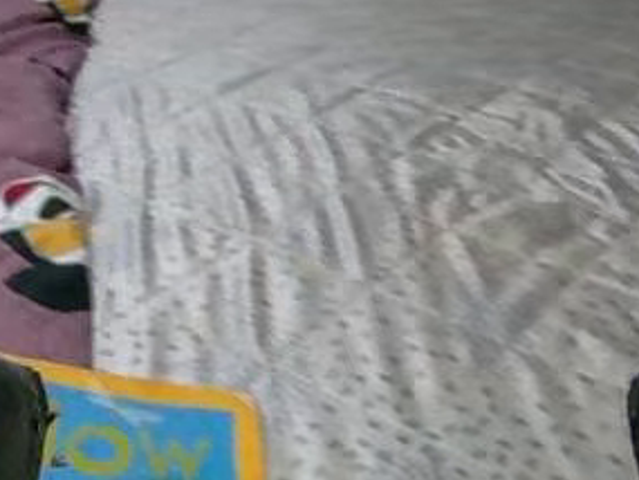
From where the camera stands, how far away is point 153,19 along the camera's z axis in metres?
0.986

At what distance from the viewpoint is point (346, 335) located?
51.9 centimetres

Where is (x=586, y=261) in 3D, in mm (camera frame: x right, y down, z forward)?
(173, 15, 606)

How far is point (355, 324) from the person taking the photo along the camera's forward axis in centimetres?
53.0

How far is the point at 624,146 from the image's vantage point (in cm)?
76.3

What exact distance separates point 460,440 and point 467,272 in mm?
158

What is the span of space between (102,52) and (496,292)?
1.648 ft

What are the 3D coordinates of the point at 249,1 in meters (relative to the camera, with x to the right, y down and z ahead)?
(-0.079, -0.266, 1.057)

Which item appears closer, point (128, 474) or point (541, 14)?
point (128, 474)

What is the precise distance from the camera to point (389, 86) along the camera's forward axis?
852 millimetres

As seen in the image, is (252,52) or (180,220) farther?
(252,52)

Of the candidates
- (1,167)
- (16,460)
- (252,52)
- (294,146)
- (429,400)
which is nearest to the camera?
(16,460)

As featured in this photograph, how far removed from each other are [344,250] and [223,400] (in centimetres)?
17.6

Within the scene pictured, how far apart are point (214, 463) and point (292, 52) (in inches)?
22.72

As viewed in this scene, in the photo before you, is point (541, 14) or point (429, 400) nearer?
point (429, 400)

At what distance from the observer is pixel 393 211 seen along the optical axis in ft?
2.126

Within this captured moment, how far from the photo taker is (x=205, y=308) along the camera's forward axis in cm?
53.6

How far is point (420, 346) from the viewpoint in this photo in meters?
0.514

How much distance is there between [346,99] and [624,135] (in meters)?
0.234

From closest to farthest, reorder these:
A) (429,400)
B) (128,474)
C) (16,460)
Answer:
1. (16,460)
2. (128,474)
3. (429,400)

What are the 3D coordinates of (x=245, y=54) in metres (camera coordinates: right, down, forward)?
(-0.073, -0.177, 0.903)

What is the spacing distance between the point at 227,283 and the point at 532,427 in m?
0.202

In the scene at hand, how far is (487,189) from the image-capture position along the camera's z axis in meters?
0.687
